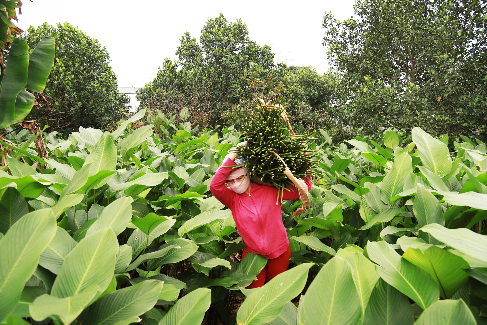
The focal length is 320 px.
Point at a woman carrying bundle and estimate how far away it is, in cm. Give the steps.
Location: (256, 215)
Opposite edges: (227, 155), (281, 272)
Size in the image = √((281 - 227)² + (272 - 155)²) = 129 px
Real size ≈ 87.6 cm
Depth = focal length × real size / size in the image = 320 × 87.6 / 129 = 217.3 cm
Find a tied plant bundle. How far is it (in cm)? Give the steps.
Location: (275, 147)
Opposite edges: (253, 111), (296, 178)
Size in the image = √((296 - 253)² + (178 - 111)²) = 80 px
Real size ≈ 50.4 cm
Depth = focal length × real size / size in the image = 320 × 50.4 / 80 = 201.6 cm
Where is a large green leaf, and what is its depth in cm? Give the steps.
Location: (403, 274)
Opposite edges: (367, 244), (435, 301)
Size in the image = √((435 - 367)² + (301 - 244)²) = 89 px
Real size ≈ 35.0 cm
Depth = focal length × real size / size in the image = 320 × 35.0 / 89 = 125.8 cm
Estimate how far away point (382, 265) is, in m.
1.303
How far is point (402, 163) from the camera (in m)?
2.247
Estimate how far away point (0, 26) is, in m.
2.830
